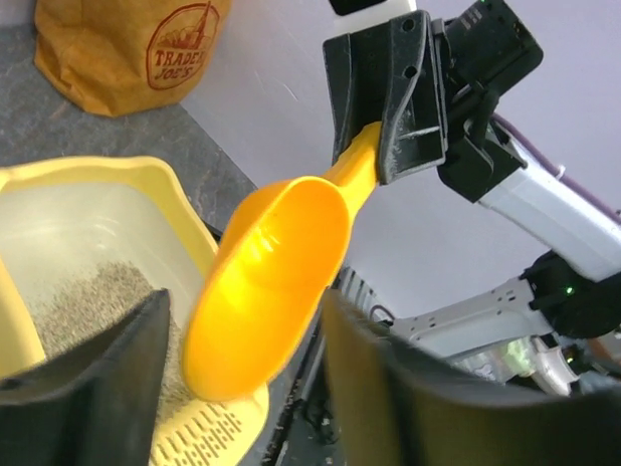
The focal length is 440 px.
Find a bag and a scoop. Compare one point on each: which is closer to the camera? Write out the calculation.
Bag: pixel (122, 49), depth ≈ 64.1 cm
Scoop: pixel (287, 233), depth ≈ 20.2 cm
Depths: 20.2 < 64.1
Answer: scoop
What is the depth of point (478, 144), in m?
0.379
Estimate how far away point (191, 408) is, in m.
0.443
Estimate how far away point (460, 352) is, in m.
0.588
